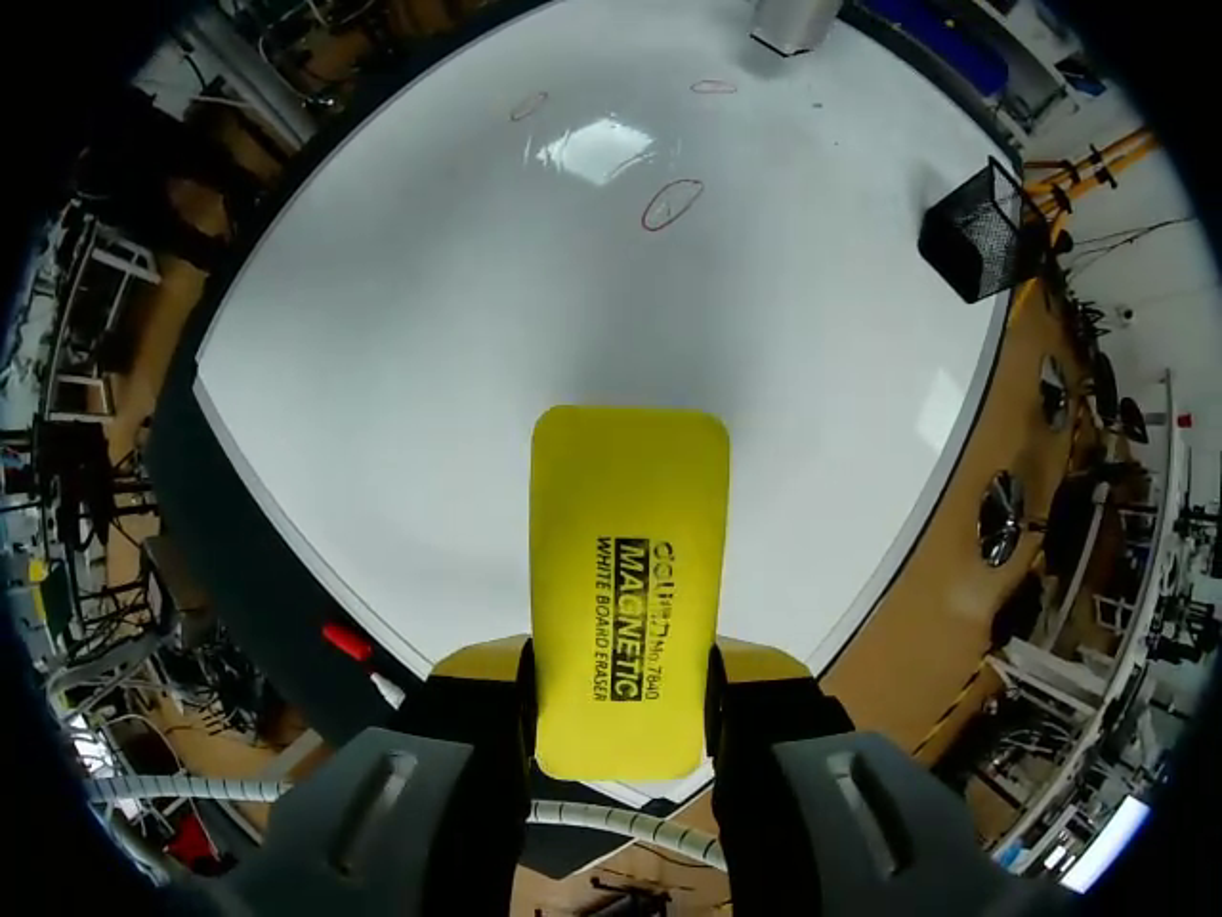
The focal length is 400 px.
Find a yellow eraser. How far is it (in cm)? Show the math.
Position in the image: (631, 482)
Edge pixels: (531, 594), (718, 594)
Size in the image = 718 − 531 = 187 px
Real size ≈ 4.3 cm
Depth = focal length × real size ÷ size in the image = 400 × 4.3 ÷ 187 = 9.2 cm
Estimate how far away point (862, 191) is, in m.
0.22
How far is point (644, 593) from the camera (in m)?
0.09
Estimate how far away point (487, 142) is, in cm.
21.8
